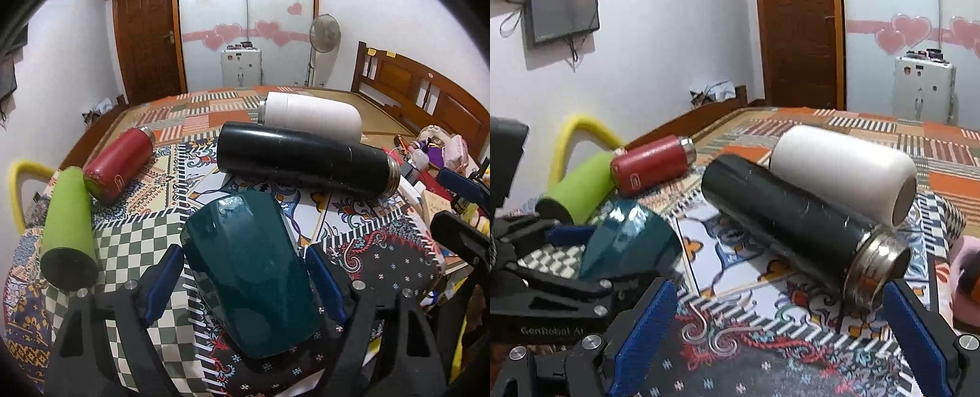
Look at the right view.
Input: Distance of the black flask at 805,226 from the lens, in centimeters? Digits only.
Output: 19.3
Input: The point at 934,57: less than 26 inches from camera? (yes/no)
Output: no
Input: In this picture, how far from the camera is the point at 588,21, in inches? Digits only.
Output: 43.7
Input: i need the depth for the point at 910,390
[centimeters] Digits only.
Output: 12.0
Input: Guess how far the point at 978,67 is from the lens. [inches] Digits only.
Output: 51.1
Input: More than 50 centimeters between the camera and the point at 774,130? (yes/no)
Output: yes
